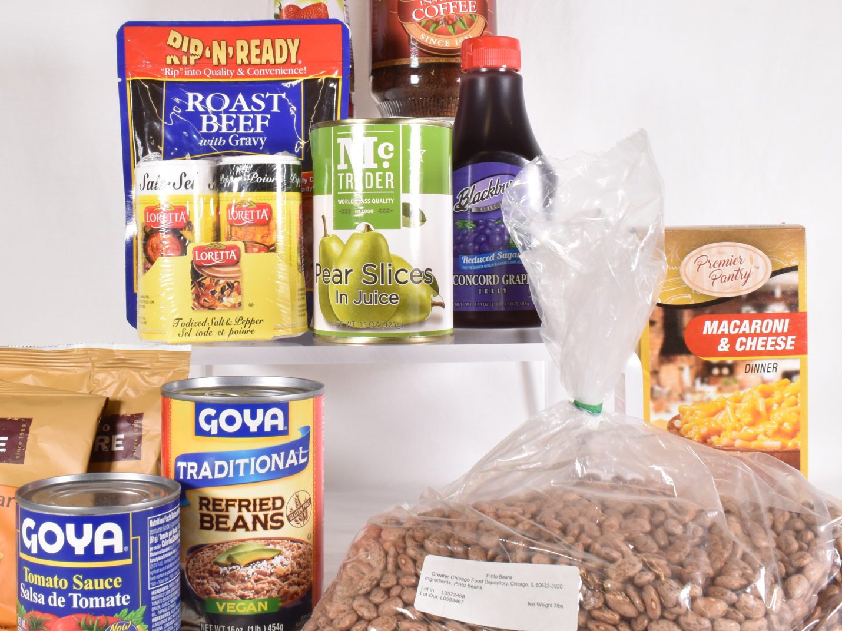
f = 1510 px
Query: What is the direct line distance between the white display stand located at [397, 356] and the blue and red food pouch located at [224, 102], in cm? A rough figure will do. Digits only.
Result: 17
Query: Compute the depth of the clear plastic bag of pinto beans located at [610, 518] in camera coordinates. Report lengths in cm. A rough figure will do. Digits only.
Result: 63
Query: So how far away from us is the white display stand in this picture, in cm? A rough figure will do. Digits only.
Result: 71
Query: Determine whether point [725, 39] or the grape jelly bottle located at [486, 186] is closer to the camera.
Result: grape jelly bottle located at [486, 186]
